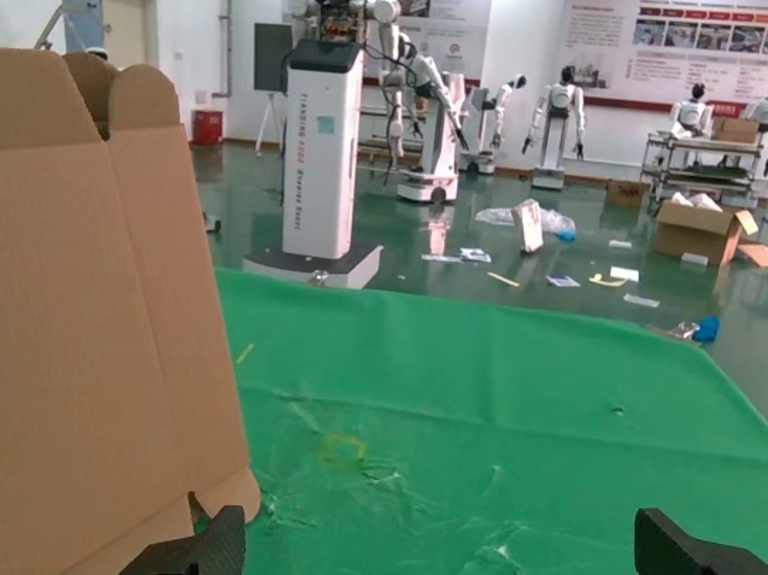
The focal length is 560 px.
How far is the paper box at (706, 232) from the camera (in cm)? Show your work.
True size ≈ 34.7 cm
Endpoints: (703, 256), (709, 210)
Apparent size = √((709 − 703)² + (256 − 210)²) = 46 px
Depth = focal length × true size / apparent size = 560 × 34.7 / 46 = 422.4 cm
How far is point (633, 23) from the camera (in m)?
5.615
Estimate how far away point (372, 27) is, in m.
2.531
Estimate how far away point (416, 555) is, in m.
0.365
